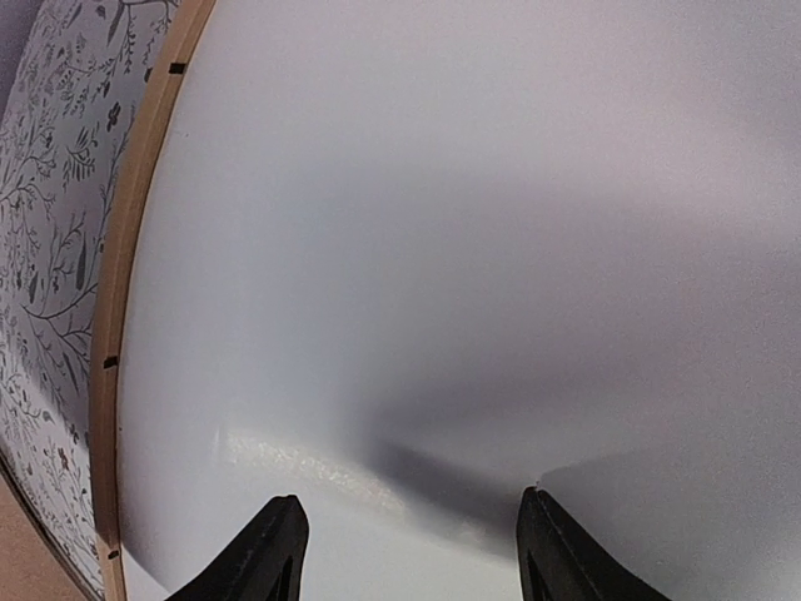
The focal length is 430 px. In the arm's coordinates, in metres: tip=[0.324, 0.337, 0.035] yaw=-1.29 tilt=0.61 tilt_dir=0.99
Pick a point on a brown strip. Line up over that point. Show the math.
Brown strip: pixel (152, 124)
Spot straight below the gripper: (426, 498)
Offset right in the picture: about -0.105 m
Offset up in the picture: about 0.124 m
Picture right, in the arm's axes = (cos(yaw), sin(yaw)) = (cos(-1.29), sin(-1.29)) = (0.277, -0.961)
Picture up, in the arm's axes = (-sin(yaw), cos(yaw)) = (0.961, 0.277)
Move = offset right * picture right + offset up * picture up = -0.105 * (0.277, -0.961) + 0.124 * (0.961, 0.277) = (0.090, 0.135) m
Goal = tip + move = (0.324, 0.337) + (0.090, 0.135) = (0.414, 0.472) m
Distance to move = sqrt(0.090^2 + 0.135^2) = 0.162 m
Already lined up (within 0.02 m)? 0.162 >= 0.02, so no
